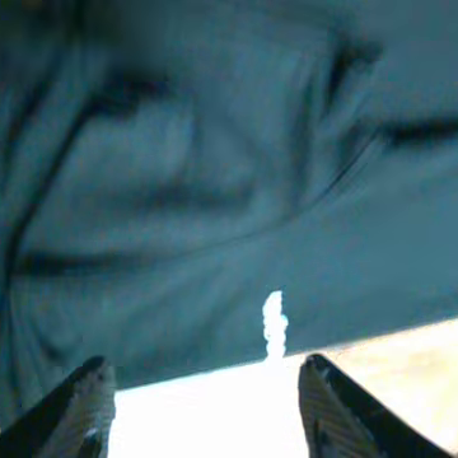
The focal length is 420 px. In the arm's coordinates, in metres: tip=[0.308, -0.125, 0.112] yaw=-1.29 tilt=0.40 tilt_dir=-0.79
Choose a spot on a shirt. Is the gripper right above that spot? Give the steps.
Shirt: pixel (181, 191)
Going straight down, the gripper lands at: (121, 235)
Error right in the image ≈ 0.031 m
Error up in the image ≈ 0.020 m
Image right, in the arm's axes = (cos(yaw), sin(yaw)) = (cos(-1.29), sin(-1.29)) = (0.277, -0.961)
Image up, in the arm's axes = (-sin(yaw), cos(yaw)) = (0.961, 0.277)
Move = error right × image right + error up × image up = 0.031 × (0.277, -0.961) + 0.020 × (0.961, 0.277) = (0.028, -0.024) m
New position = tip + move = (0.308, -0.125) + (0.028, -0.024) = (0.336, -0.149) m
Length of the move = √(0.028² + (-0.024)²) = 0.037 m
Lined up (within 0.02 m)? 0.037 ≥ 0.02, so no
